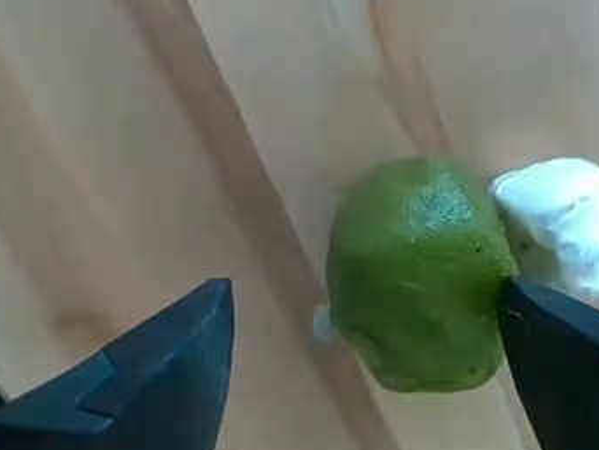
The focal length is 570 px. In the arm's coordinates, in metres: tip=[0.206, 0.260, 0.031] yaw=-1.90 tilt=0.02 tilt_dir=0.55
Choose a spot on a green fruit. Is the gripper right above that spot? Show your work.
Green fruit: at (419, 295)
Going straight down, the gripper lands at: (379, 297)
Error right in the image ≈ 0.008 m
Error up in the image ≈ 0.002 m
Image right, in the arm's axes = (cos(yaw), sin(yaw)) = (cos(-1.90), sin(-1.90)) = (-0.323, -0.946)
Image up, in the arm's axes = (-sin(yaw), cos(yaw)) = (0.946, -0.323)
Move = error right × image right + error up × image up = 0.008 × (-0.323, -0.946) + 0.002 × (0.946, -0.323) = (-0.001, -0.008) m
New position = tip + move = (0.206, 0.260) + (-0.001, -0.008) = (0.205, 0.252) m
Distance to move = √((-0.001)² + (-0.008)²) = 0.008 m
Lined up (within 0.02 m)? 0.008 < 0.02, so yes
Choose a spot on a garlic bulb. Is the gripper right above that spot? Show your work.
Garlic bulb: at (568, 226)
Going straight down, the gripper lands at: (379, 297)
Error right in the image ≈ 0.040 m
Error up in the image ≈ 0.009 m
Image right, in the arm's axes = (cos(yaw), sin(yaw)) = (cos(-1.90), sin(-1.90)) = (-0.323, -0.946)
Image up, in the arm's axes = (-sin(yaw), cos(yaw)) = (0.946, -0.323)
Move = error right × image right + error up × image up = 0.040 × (-0.323, -0.946) + 0.009 × (0.946, -0.323) = (-0.004, -0.041) m
New position = tip + move = (0.206, 0.260) + (-0.004, -0.041) = (0.202, 0.219) m
Distance to move = √((-0.004)² + (-0.041)²) = 0.041 m
Lined up (within 0.02 m)? 0.041 ≥ 0.02, so no
